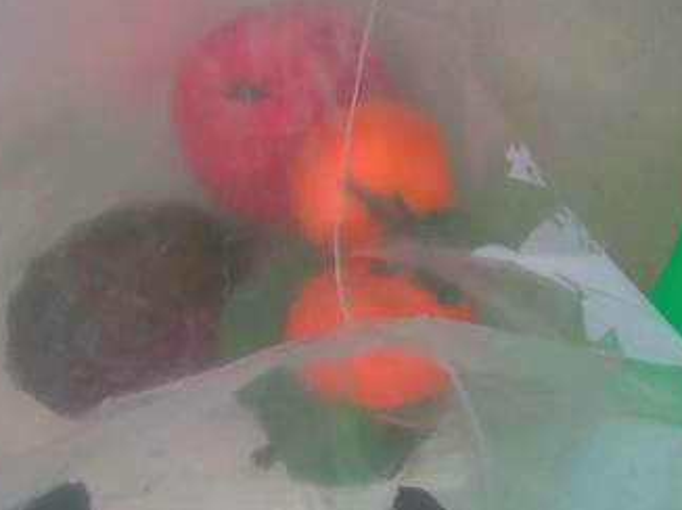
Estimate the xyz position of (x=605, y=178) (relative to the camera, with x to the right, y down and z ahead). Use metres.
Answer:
(0.082, -0.024, 0.270)

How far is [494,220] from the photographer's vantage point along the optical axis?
26.7 cm

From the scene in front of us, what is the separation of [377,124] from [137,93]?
0.106 metres

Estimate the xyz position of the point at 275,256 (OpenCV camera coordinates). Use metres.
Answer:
(-0.023, 0.000, 0.279)

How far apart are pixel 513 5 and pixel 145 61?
5.42 inches

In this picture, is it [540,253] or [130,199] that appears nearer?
[540,253]

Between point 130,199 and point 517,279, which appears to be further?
point 130,199

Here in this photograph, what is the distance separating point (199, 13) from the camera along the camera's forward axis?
1.028 ft

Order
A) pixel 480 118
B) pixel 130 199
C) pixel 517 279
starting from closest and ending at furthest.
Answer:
pixel 517 279
pixel 480 118
pixel 130 199

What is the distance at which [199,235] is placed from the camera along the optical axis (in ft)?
0.967

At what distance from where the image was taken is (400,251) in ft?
0.849

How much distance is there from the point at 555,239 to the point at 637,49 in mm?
63

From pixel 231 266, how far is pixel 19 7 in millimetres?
158

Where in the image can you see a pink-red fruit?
(247, 101)

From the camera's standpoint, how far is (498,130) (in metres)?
0.279

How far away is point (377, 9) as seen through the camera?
28.5cm

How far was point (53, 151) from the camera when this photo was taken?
12.86 inches

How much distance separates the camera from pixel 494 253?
260mm
